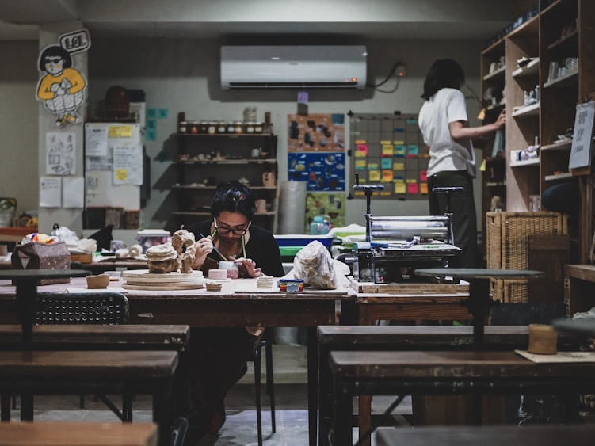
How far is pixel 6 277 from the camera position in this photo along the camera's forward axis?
2.06 m

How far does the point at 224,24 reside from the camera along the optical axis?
726cm

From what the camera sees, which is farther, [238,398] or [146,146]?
[146,146]

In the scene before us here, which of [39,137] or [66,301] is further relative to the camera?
[39,137]

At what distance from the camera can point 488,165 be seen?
752cm

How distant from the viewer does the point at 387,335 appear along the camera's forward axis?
7.95 ft

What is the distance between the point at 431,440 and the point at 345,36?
269 inches

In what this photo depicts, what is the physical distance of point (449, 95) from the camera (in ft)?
16.4

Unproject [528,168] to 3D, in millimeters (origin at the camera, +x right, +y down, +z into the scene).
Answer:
(2171, -515, 6494)

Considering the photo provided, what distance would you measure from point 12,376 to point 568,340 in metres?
1.90

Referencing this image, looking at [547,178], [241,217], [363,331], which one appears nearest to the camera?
[363,331]

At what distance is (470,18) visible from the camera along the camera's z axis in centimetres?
720

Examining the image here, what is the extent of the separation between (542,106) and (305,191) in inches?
115

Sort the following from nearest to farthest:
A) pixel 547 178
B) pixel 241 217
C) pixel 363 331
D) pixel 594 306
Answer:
1. pixel 363 331
2. pixel 241 217
3. pixel 594 306
4. pixel 547 178

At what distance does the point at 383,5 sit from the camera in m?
7.16

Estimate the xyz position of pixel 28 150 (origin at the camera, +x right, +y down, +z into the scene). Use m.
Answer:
(-3.19, -0.86, 8.10)

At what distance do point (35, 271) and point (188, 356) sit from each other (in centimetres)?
138

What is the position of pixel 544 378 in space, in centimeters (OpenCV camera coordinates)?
(72, 45, 200)

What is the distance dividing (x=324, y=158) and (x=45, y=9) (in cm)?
336

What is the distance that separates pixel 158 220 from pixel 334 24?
298cm

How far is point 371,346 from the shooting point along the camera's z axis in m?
2.45

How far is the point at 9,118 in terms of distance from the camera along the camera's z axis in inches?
318

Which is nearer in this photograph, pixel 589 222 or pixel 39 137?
pixel 589 222
